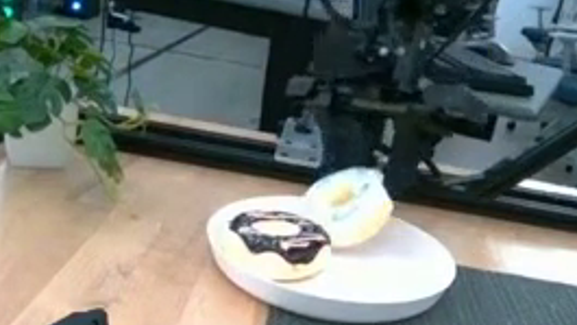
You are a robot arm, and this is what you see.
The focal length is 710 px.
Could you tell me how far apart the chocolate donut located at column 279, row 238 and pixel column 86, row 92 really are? 248 millimetres
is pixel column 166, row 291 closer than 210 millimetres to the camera No
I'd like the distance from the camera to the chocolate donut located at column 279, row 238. 524 millimetres
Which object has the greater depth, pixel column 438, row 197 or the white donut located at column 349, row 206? Pixel column 438, row 197
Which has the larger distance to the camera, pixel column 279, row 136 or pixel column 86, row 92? Pixel column 279, row 136
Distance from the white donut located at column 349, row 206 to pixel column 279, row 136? 241 millimetres
